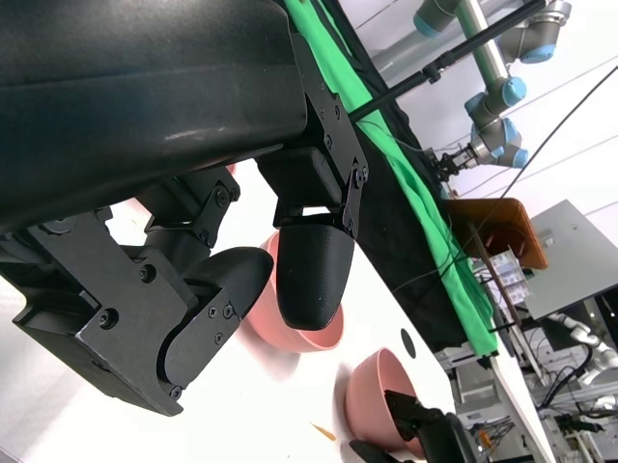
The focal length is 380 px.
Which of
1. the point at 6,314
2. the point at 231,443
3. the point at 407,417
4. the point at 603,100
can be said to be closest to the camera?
the point at 6,314

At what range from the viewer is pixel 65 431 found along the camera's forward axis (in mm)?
185

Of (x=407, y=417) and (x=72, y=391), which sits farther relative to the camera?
(x=407, y=417)

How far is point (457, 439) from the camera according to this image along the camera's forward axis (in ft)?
1.07

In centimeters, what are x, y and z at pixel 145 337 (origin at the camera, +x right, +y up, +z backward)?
(-3.9, -2.4, -8.8)

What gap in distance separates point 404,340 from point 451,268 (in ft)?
1.19

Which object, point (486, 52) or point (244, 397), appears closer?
point (244, 397)

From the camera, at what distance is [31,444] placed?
0.17m

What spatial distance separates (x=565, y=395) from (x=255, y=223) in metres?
1.95

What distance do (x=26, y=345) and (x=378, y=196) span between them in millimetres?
783

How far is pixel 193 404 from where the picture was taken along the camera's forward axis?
9.88 inches

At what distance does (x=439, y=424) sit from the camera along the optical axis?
34.2cm

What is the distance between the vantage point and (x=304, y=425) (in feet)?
1.11

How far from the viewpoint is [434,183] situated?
4.272ft

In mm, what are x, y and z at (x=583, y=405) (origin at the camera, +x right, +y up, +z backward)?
(1232, -797, -1732)

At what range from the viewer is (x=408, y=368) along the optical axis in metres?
0.63

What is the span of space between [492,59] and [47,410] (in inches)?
50.60

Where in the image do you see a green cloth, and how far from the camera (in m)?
[382,127], 0.963 m
